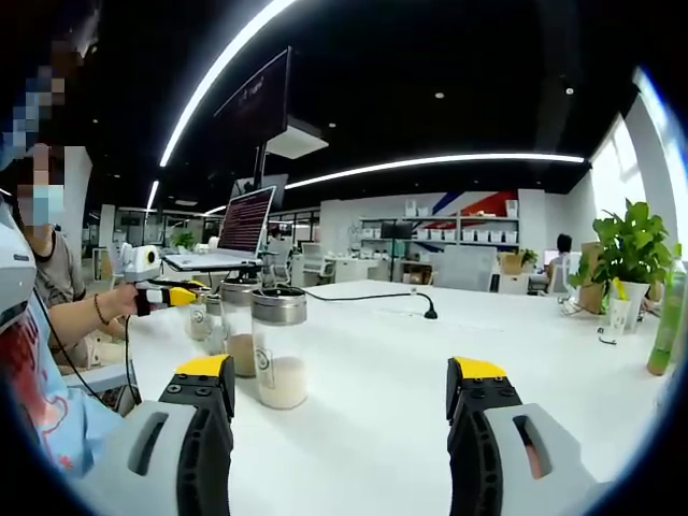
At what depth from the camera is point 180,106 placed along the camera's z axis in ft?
6.186

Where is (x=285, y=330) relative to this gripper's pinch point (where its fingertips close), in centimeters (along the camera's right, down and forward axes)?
(-6.1, 0.9, 6.2)

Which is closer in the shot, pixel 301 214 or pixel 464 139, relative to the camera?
pixel 464 139

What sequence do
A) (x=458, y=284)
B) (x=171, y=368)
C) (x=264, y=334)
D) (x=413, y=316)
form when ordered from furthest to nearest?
(x=458, y=284)
(x=413, y=316)
(x=171, y=368)
(x=264, y=334)

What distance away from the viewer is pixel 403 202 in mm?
5377

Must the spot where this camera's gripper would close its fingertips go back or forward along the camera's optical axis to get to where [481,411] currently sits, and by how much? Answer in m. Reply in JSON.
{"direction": "back", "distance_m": 0.073}

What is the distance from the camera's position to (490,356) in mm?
297

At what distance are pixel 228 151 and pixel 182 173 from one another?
469.9 cm

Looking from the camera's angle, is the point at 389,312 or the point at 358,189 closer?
the point at 389,312

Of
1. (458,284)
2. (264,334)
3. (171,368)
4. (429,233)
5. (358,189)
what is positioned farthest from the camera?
(358,189)

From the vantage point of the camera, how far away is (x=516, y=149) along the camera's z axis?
262.1 cm

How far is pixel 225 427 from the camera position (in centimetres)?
6.1

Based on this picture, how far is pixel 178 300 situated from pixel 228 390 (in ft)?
0.963

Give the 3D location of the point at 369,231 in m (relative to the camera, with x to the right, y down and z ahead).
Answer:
(0.703, -0.653, 5.672)

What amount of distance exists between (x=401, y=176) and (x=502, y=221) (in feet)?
8.463

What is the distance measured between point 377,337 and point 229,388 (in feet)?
1.223

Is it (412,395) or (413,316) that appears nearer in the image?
(412,395)

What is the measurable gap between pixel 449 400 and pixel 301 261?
13.371 ft

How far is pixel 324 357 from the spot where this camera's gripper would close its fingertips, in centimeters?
22.6

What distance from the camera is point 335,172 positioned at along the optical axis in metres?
4.255

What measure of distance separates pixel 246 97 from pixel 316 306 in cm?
80.8

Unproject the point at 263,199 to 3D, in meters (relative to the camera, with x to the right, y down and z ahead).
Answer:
(-0.257, -0.193, 0.705)

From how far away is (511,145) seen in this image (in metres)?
2.564

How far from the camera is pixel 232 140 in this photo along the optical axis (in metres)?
0.713

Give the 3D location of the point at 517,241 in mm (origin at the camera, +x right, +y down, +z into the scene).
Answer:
(3724, -342, 3721)

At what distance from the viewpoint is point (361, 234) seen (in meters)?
5.720

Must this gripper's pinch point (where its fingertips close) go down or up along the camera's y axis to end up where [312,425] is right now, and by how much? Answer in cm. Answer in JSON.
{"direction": "down", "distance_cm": 10.4}
